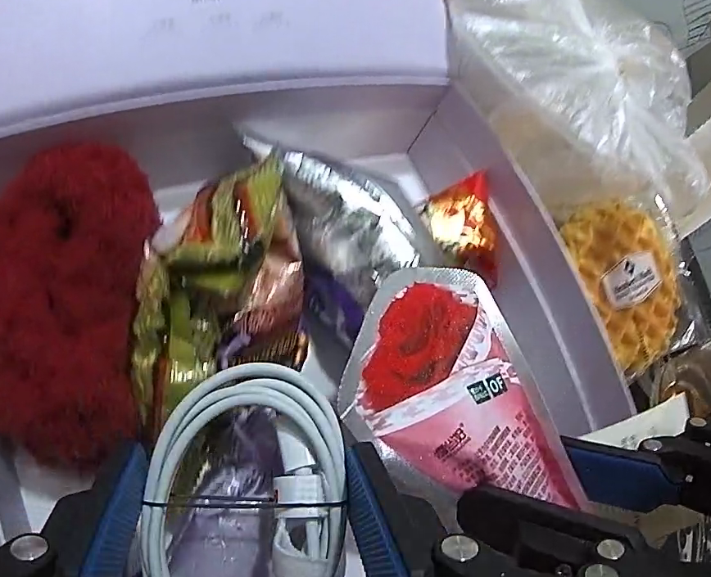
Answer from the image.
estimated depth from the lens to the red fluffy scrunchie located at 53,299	12.5 cm
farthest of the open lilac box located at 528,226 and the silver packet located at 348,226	the open lilac box
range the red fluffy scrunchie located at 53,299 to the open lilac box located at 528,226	18.4 cm
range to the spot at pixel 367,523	9.6 cm
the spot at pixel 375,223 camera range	17.7 cm
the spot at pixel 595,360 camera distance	19.1 cm
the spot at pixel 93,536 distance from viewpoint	7.1 cm
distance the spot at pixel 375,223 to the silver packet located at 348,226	1.0 cm
